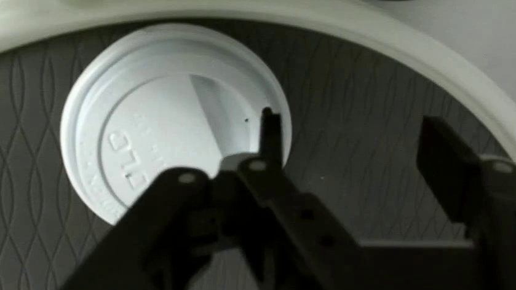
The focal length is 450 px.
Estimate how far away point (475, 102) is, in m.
0.21
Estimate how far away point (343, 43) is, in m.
0.20
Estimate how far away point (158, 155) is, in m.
0.17
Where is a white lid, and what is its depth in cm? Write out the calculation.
Position in the image: (171, 94)
Opposite edges: (61, 151), (270, 72)
Size in the image = √((270 − 61)² + (151 − 72)²) = 223 px
Actual size ≈ 8.5 cm
Depth = focal length × actual size / size in the image = 450 × 8.5 / 223 = 17.2 cm
